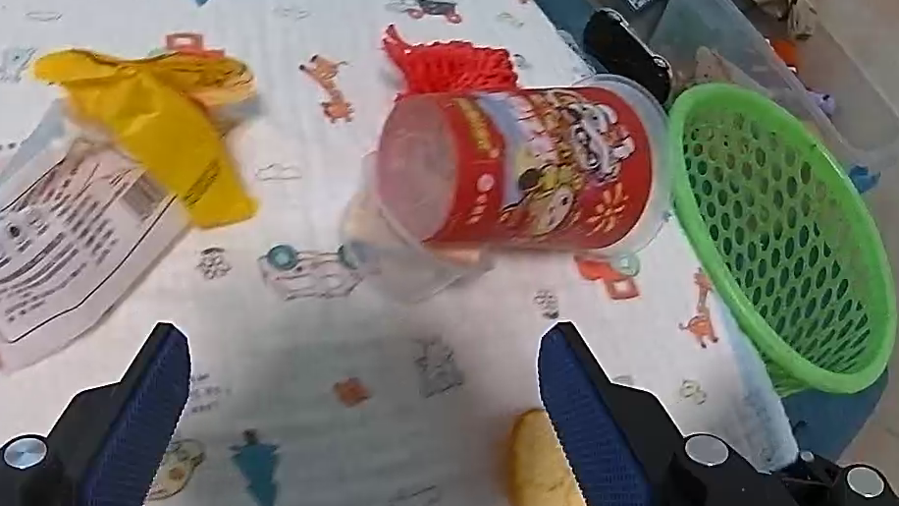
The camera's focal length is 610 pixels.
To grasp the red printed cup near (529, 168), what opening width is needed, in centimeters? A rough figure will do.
roughly 6 cm
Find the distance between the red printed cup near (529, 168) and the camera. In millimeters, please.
roughly 215 mm
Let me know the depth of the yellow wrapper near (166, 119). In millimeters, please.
roughly 217 mm
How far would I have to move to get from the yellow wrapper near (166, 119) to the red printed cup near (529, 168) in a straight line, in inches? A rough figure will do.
roughly 5 in
